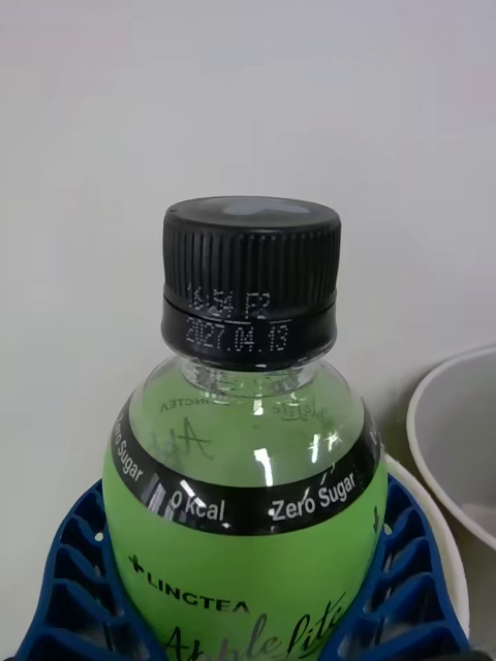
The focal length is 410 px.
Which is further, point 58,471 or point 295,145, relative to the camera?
point 58,471

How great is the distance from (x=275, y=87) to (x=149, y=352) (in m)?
0.198

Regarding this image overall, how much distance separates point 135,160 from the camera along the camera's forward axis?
0.834 ft

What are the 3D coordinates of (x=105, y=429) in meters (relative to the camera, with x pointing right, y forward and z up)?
(-0.106, 0.305, -0.073)

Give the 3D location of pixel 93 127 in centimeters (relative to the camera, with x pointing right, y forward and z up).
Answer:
(-9.2, 24.1, 12.3)

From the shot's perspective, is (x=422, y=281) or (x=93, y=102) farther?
(x=422, y=281)

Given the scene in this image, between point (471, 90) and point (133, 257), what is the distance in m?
0.266

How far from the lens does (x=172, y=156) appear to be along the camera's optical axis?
0.848 feet

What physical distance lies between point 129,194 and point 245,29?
12.2 cm

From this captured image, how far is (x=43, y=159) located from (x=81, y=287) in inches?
3.10

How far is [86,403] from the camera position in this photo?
0.962ft

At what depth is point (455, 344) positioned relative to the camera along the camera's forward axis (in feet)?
1.216

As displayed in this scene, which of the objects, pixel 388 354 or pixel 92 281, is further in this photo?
pixel 388 354

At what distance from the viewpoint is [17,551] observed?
330 millimetres

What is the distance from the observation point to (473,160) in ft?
1.002

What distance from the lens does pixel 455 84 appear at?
0.932ft

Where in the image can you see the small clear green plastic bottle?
[244, 485]

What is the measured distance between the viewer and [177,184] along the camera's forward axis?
0.264 meters
